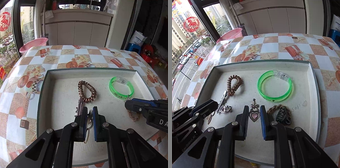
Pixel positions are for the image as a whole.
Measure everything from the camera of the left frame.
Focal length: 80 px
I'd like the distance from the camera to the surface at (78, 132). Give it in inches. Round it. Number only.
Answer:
3
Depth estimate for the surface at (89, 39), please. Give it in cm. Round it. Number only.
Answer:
127
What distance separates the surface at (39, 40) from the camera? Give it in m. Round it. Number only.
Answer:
0.85
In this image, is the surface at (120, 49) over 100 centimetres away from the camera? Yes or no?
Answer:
Yes.
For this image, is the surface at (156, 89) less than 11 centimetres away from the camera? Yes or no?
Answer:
No.
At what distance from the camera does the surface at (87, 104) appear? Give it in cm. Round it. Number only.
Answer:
17
